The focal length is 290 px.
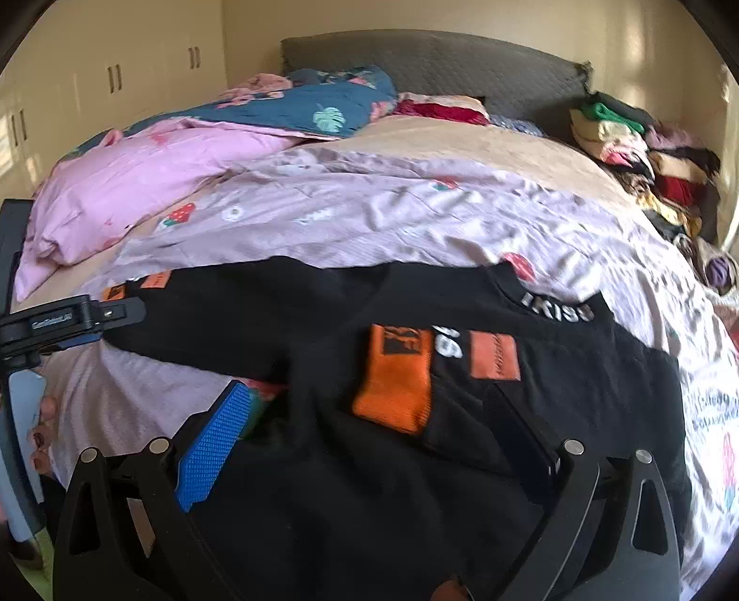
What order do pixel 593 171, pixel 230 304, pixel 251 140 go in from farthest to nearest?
pixel 593 171 → pixel 251 140 → pixel 230 304

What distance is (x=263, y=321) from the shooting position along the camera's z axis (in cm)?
24.8

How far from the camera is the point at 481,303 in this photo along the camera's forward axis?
0.867ft

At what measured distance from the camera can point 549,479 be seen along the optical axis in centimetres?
5.6

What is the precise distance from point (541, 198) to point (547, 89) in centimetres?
149.8

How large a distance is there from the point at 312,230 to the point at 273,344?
0.644ft

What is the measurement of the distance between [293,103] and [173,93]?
1801 mm

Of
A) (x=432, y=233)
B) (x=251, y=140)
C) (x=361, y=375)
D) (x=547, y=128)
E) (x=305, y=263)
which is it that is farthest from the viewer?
(x=547, y=128)

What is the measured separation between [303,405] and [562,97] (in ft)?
6.768

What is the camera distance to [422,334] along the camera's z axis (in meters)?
0.230

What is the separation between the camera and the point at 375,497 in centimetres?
14.5

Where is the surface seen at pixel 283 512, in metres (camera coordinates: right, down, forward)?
(-0.051, 0.126, 0.133)

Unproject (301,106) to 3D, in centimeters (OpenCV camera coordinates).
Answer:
(-21.3, -61.4, 75.0)

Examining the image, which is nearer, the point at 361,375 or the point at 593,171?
the point at 361,375

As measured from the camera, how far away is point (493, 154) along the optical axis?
31.30 inches

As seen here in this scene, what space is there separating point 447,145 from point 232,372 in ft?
3.007

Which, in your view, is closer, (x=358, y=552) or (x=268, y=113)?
(x=358, y=552)

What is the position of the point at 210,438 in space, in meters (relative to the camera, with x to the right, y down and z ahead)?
(-0.050, 0.044, 0.074)

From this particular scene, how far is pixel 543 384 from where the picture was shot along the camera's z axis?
202 mm

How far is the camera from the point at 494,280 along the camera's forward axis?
11.02 inches

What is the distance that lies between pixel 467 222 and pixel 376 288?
21.5 cm

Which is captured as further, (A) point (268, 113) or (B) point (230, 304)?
(A) point (268, 113)

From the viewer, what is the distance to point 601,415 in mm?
174
